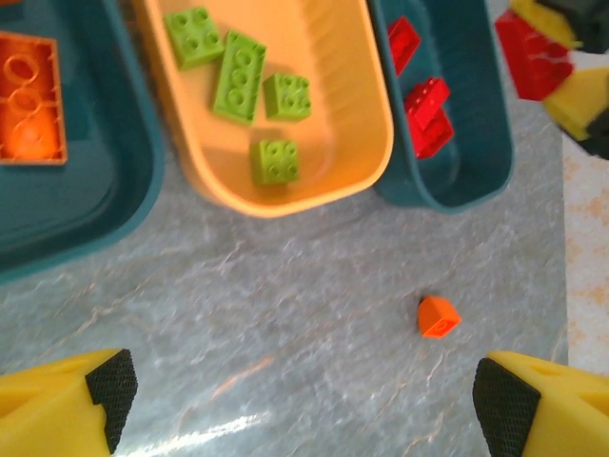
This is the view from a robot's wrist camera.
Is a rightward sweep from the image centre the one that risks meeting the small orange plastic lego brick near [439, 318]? yes
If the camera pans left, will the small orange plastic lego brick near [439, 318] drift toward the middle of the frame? no
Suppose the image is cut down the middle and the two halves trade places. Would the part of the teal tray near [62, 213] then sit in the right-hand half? yes
